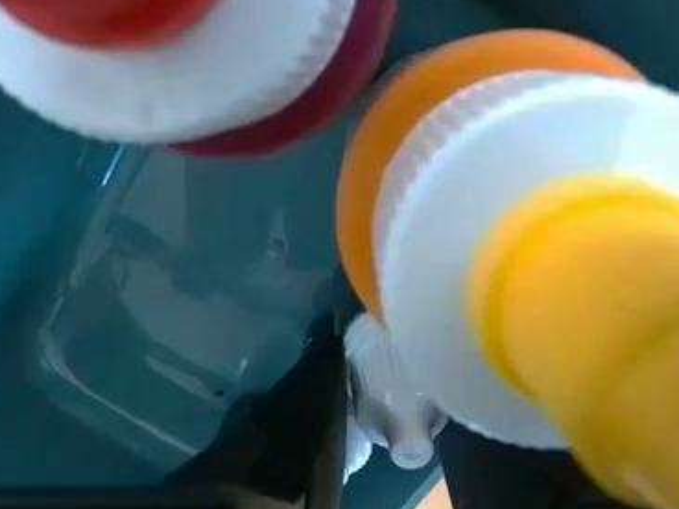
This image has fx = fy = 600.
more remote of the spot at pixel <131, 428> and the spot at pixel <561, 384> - The spot at pixel <131, 428>
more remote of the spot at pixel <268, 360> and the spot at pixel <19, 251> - The spot at pixel <268, 360>
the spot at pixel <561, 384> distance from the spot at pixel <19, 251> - 4.8 in
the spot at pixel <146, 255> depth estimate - 5.7 in
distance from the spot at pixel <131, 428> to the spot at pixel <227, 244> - 2.3 in
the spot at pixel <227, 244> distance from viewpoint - 5.6 in
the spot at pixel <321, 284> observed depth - 5.7 in
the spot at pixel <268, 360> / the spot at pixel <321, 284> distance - 1.0 in
